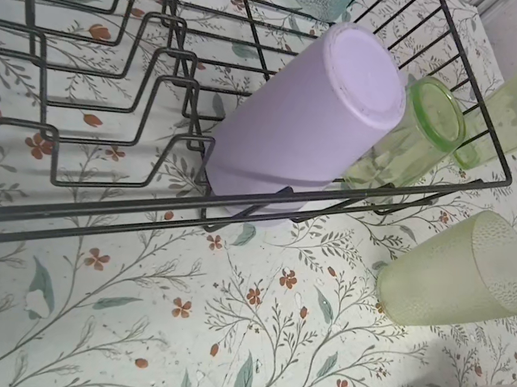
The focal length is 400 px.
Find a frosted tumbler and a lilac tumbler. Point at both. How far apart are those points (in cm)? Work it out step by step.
Frosted tumbler: at (463, 279), depth ~ 30.0 cm
Lilac tumbler: at (299, 131), depth ~ 22.9 cm
Difference across the image ~ 14.9 cm
Depth difference = 30.0 - 22.9 = 7.1 cm
Straight-line distance = sqrt(difference across the image**2 + depth difference**2) = sqrt(14.9**2 + 7.1**2) = 16.5 cm
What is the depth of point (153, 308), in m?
0.273
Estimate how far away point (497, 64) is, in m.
0.799
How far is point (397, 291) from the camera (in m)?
0.369
